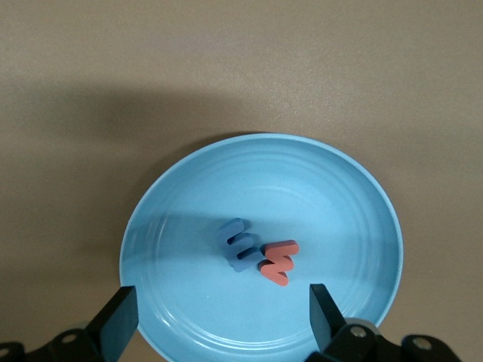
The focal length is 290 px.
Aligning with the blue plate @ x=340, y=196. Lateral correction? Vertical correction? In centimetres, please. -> 8.1 to the right, 4.4 up
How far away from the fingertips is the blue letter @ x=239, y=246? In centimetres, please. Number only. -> 4.9
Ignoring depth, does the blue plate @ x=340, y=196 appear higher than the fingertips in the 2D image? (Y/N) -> Y
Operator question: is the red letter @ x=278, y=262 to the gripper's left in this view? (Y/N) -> N
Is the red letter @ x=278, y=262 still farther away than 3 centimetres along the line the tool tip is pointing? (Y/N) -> Y
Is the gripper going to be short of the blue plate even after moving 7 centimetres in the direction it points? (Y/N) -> N
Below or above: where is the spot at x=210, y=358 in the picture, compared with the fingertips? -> below
